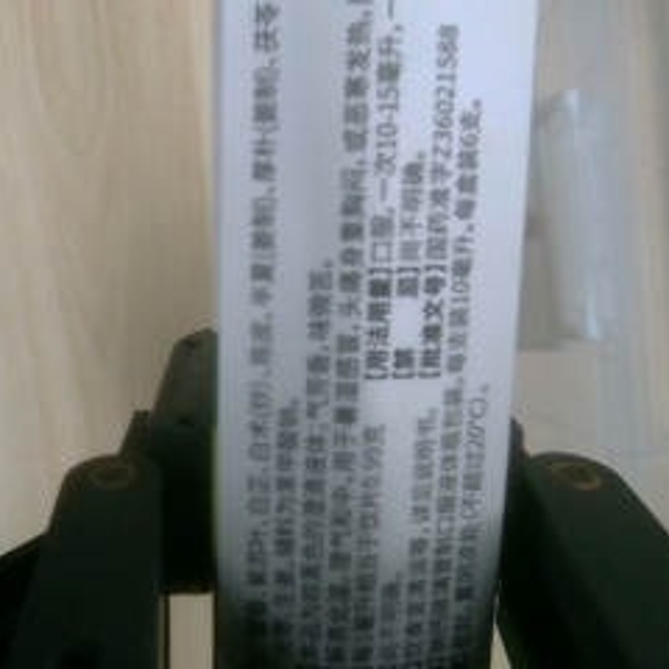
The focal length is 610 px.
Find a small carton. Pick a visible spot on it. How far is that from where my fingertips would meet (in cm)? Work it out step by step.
Where the fingertips would meet: at (297, 380), depth ≈ 11.2 cm
Small carton: at (374, 321), depth ≈ 6.3 cm
Ahead = object depth − fingertip depth = 6.3 − 11.2 = -4.9 cm
Right of the fingertips ≈ 0.4 cm
Down from the fingertips ≈ -1.0 cm
Distance = √(ahead² + right² + down²) = √((-4.9)² + 0.4² + (-1.0)²) = 5.0 cm
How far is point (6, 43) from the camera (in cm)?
23.5
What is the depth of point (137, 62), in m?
0.237
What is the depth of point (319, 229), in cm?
6.1
